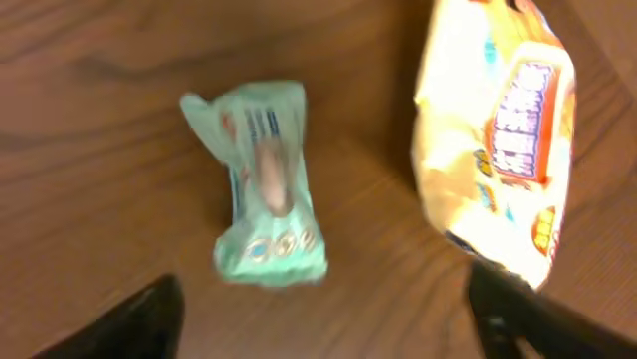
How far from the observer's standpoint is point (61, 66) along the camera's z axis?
204 millimetres

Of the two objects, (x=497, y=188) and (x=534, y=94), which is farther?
(x=534, y=94)

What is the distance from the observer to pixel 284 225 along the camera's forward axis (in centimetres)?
16.2

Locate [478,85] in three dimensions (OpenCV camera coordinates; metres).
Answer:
(0.105, -0.060, 0.207)

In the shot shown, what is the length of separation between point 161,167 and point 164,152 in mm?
10

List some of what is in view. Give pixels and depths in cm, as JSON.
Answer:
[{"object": "yellow snack bag", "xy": [503, 150], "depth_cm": 20.6}, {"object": "mint-green packet", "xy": [267, 189], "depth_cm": 16.1}]

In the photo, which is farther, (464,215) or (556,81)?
(556,81)

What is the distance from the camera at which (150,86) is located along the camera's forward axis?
215mm

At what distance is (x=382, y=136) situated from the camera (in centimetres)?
24.5

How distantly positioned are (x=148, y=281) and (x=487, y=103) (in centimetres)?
23.8

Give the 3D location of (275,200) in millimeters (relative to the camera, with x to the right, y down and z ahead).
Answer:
(-20, 11, 161)

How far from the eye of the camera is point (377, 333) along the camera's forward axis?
8.53 inches

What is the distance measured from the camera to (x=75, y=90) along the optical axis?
0.20 metres

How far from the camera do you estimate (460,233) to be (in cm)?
15.4

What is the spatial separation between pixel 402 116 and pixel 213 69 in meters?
0.14

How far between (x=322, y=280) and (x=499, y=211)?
11.5cm

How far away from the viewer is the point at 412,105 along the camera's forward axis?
256 millimetres

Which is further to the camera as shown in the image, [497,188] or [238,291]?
[238,291]
